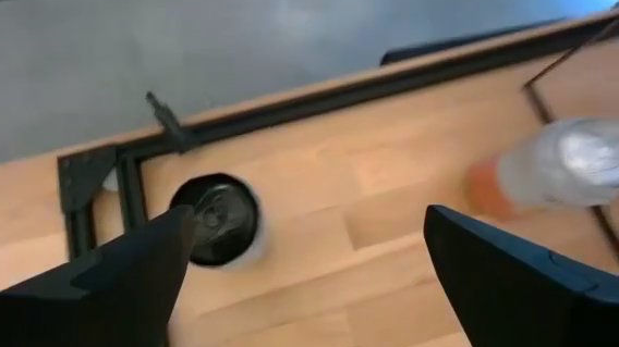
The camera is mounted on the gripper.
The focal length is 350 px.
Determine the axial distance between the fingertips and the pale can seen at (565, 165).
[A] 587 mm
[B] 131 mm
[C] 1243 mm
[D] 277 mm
B
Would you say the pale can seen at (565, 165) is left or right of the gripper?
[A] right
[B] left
A
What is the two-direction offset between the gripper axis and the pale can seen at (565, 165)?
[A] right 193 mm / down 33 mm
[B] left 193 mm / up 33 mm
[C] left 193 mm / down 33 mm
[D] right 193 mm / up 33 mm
A
